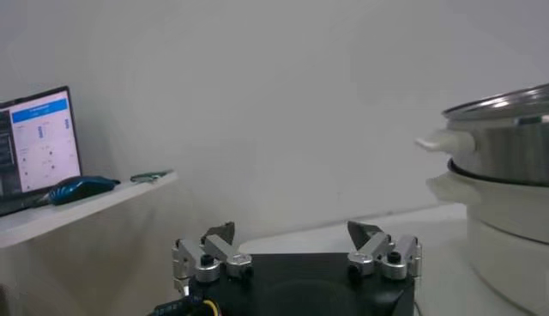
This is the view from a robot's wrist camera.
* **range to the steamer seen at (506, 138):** 26.7 centimetres.
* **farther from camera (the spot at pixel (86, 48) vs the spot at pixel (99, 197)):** The spot at pixel (86, 48).
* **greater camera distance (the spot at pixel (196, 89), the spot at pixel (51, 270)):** The spot at pixel (51, 270).
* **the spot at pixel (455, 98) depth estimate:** 59.7 centimetres.
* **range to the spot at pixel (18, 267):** 87.5 centimetres.
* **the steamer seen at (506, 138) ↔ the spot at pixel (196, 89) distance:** 61.4 centimetres.
